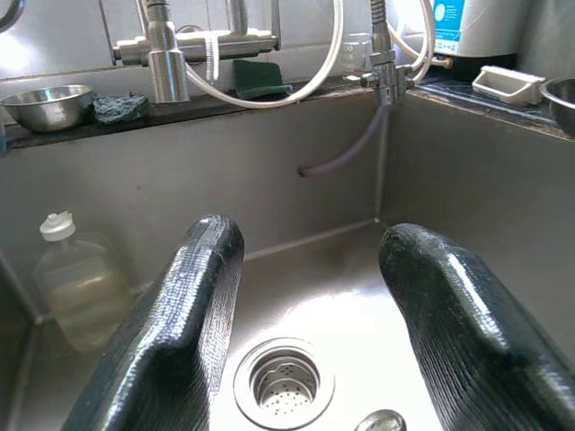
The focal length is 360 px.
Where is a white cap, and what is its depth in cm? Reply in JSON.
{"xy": [58, 226], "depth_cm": 34.9}
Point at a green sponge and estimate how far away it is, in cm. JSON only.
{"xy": [256, 78], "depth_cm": 46.5}
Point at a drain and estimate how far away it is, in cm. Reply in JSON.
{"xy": [284, 382], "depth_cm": 40.5}
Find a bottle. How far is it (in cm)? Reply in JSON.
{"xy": [81, 280], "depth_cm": 38.0}
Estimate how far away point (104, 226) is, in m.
0.439
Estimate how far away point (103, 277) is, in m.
0.395
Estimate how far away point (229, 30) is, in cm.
41.4
